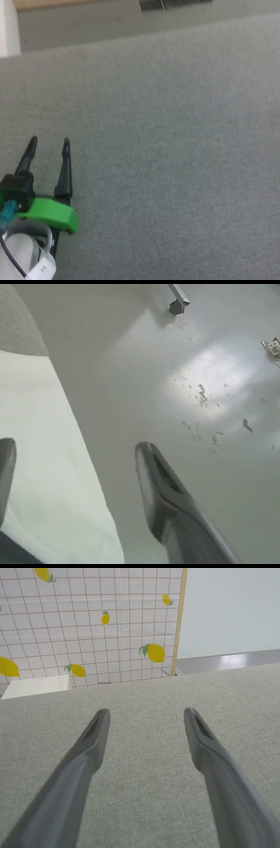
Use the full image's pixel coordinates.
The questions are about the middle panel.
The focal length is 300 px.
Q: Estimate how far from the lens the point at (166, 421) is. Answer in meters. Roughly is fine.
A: ~1.06 m
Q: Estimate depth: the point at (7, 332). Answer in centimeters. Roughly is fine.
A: ~27 cm
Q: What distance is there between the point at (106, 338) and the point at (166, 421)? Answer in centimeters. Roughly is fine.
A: ~36 cm
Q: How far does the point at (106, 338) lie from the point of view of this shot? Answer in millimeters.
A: ~1081 mm
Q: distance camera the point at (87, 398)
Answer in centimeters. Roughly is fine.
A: ~88 cm
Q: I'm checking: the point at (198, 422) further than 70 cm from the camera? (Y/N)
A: Y
